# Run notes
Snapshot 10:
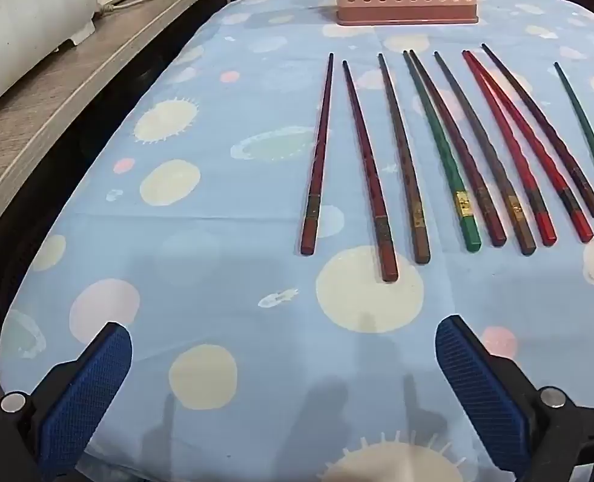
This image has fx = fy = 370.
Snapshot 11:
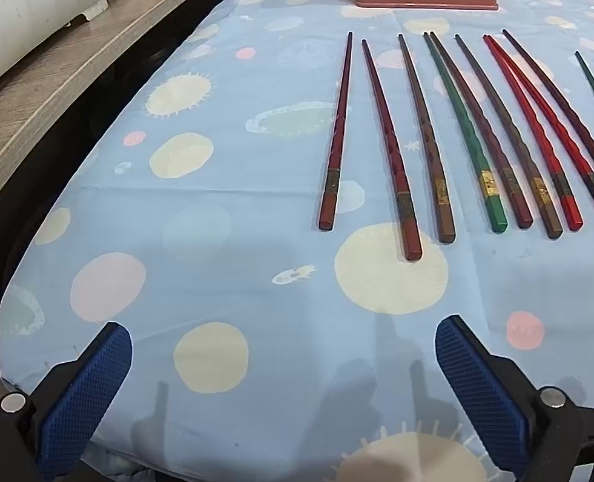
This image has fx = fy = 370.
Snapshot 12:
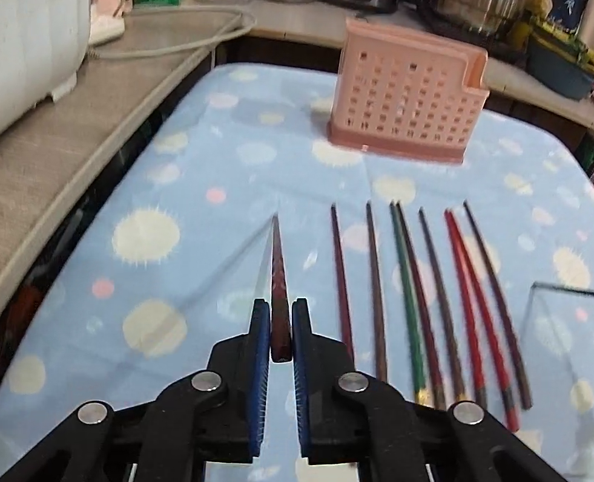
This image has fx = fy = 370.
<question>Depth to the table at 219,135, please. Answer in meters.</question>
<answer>It's roughly 0.43 m from the lens.</answer>
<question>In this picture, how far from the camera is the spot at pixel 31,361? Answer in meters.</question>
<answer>Its depth is about 0.21 m.</answer>
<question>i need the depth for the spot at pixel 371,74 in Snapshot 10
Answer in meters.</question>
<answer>0.31 m.</answer>
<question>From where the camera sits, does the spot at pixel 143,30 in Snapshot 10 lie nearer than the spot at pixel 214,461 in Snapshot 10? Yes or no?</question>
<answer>No.</answer>
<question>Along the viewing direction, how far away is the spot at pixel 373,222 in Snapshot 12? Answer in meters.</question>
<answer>0.36 m or so.</answer>
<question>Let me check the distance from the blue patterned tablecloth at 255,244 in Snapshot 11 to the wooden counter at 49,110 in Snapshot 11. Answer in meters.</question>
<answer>That's roughly 0.19 m.</answer>
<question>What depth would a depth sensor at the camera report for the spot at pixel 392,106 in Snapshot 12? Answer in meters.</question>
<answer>The depth is 0.40 m.</answer>
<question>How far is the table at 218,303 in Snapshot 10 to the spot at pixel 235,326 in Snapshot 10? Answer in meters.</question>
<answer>They're about 0.02 m apart.</answer>
